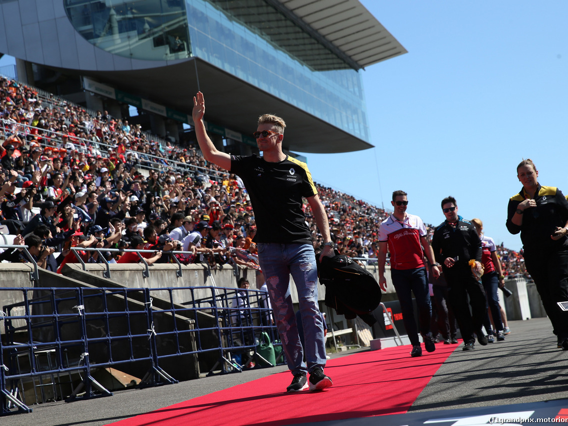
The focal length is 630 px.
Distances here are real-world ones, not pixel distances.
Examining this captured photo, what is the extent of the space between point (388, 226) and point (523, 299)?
26.6 m

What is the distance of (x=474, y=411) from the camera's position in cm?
292

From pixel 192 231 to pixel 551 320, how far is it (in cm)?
835

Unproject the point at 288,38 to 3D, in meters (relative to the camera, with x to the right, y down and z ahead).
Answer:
(0.32, -12.43, 44.78)

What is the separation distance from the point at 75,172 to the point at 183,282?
345 cm

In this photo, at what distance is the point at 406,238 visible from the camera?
24.2ft

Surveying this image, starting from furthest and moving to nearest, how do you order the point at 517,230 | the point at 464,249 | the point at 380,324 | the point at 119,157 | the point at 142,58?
the point at 142,58 → the point at 119,157 → the point at 380,324 → the point at 464,249 → the point at 517,230

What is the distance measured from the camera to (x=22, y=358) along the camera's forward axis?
967cm

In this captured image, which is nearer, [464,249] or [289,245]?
[289,245]

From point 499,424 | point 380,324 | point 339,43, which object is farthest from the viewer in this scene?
point 339,43

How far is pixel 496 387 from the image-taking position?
3.67 m

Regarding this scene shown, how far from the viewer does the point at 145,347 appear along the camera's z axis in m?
8.85

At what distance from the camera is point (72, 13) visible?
35.8 meters

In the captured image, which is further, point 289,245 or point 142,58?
point 142,58

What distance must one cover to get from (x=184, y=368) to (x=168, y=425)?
17.4 feet

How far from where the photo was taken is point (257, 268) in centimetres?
1442

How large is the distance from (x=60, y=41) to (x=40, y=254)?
30.2 m

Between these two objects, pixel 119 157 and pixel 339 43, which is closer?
pixel 119 157

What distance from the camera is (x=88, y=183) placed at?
14.6 metres

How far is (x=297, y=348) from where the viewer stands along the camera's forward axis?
15.0ft

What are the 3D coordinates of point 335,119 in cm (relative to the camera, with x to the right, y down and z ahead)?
(422, -762, 5094)

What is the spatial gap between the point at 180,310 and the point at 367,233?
1023 inches

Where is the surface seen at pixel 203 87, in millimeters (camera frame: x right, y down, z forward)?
(-4962, -7768, 38785)
